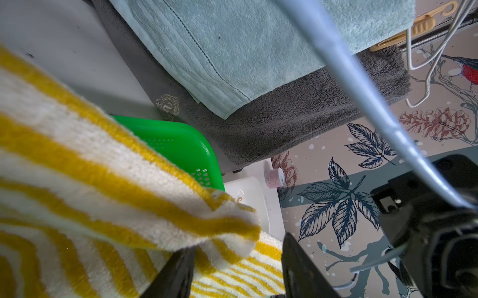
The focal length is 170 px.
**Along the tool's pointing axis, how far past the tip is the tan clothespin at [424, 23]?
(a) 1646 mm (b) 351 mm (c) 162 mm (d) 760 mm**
(c)

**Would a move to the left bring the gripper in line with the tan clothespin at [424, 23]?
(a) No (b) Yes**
(a)

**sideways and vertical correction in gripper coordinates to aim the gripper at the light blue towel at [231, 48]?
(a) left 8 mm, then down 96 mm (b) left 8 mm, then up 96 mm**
(b)

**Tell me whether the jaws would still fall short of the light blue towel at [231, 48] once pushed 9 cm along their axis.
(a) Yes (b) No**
(a)

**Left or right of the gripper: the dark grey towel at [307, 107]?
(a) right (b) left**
(a)

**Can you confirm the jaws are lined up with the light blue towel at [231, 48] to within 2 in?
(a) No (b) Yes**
(a)

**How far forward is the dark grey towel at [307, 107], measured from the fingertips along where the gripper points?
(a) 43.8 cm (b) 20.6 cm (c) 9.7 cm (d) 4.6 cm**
(b)

